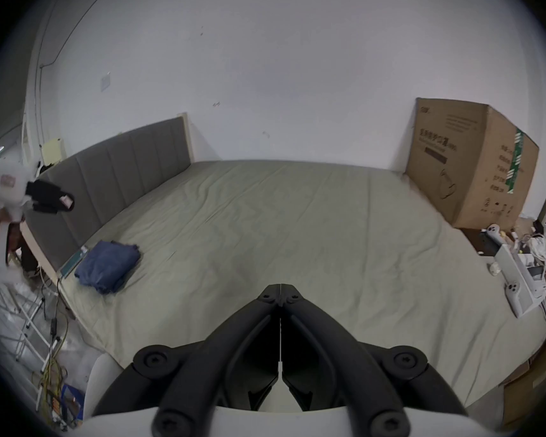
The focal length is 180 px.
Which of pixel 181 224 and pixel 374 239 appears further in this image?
pixel 181 224

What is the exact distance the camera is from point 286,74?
810 millimetres

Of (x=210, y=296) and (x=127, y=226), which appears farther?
(x=127, y=226)

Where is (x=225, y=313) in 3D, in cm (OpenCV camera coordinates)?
(-9.5, 18.8, 32.0)

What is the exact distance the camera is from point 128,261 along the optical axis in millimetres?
398

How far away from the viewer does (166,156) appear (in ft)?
3.126

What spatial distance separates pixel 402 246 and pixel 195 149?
135.7 cm

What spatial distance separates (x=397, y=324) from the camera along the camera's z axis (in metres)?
0.262

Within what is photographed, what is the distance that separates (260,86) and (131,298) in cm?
114.8

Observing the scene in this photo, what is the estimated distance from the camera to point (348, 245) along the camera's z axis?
1.511 ft

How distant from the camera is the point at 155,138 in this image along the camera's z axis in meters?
0.840

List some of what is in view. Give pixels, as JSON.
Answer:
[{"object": "large cardboard box", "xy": [470, 162]}]

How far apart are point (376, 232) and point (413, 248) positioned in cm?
12.6

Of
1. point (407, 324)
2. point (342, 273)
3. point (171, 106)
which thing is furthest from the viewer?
point (171, 106)

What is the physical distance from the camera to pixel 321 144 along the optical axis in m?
1.006

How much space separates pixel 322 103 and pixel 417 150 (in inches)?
24.26

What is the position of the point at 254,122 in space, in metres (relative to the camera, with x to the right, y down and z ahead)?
(-0.119, -0.592, 1.017)

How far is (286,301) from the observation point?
87 millimetres
